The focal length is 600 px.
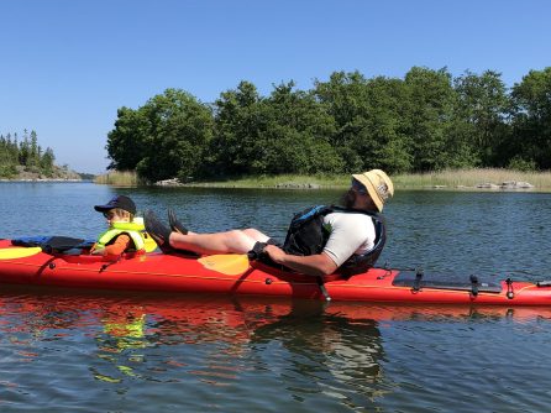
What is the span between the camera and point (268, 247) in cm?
742

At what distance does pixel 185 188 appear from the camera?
164 feet

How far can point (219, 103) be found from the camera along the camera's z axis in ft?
196

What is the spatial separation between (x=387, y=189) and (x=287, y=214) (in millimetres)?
14373

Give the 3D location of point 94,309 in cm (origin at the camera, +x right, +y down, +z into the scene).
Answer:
(-218, 124, 708)

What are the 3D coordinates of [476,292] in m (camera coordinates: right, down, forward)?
(2.45, 1.05, 7.42)

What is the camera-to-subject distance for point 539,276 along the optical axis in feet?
32.0

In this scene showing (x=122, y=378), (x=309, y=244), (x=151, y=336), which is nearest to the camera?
(x=122, y=378)

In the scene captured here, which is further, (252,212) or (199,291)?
(252,212)

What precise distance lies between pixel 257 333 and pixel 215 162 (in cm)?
5277

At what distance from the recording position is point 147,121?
7031 cm

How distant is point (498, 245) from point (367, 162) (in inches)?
1649

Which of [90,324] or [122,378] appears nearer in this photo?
[122,378]

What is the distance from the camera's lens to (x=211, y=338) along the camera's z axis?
5973 mm

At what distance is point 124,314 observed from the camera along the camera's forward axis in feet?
22.5

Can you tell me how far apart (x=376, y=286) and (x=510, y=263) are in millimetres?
4423

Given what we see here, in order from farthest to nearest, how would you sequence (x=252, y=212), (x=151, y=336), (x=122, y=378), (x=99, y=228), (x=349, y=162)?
(x=349, y=162), (x=252, y=212), (x=99, y=228), (x=151, y=336), (x=122, y=378)

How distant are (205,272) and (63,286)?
2007 millimetres

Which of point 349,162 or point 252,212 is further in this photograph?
point 349,162

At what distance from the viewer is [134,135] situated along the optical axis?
242 feet

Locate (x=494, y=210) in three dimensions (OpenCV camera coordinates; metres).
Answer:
(8.09, 0.17, 22.56)

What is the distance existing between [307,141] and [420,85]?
57.1 ft

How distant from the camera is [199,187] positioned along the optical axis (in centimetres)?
5149
